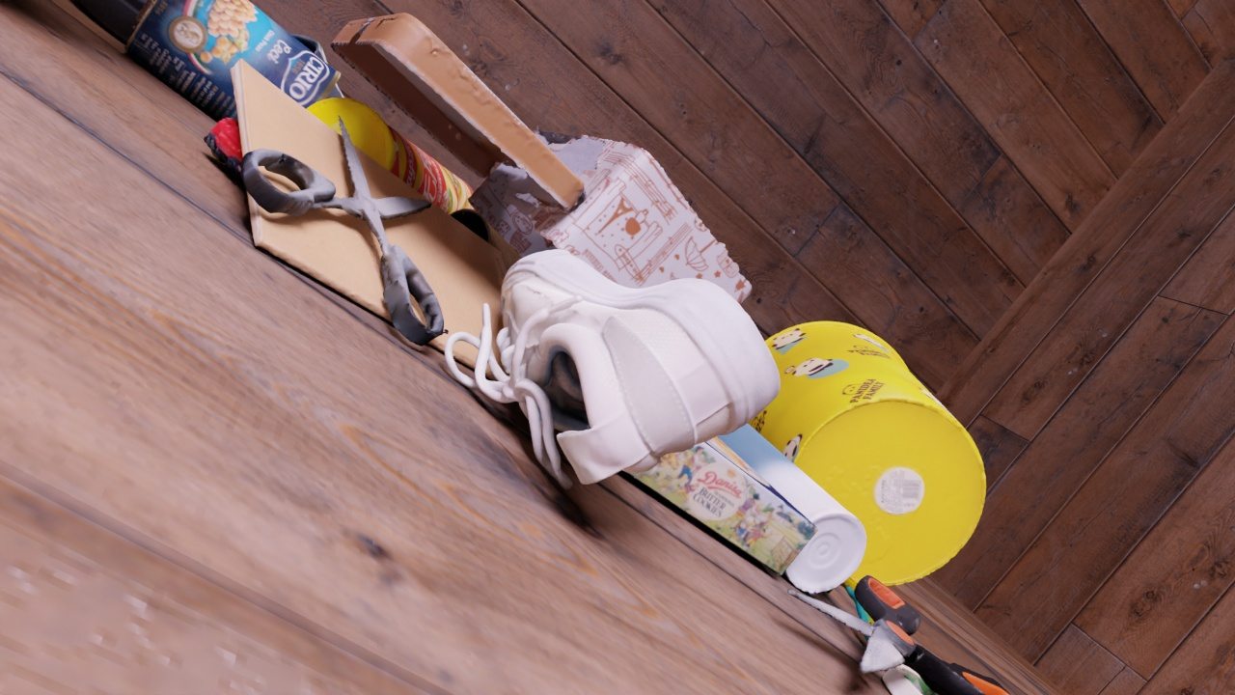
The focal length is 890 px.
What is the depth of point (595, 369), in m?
0.38
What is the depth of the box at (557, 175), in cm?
55.1
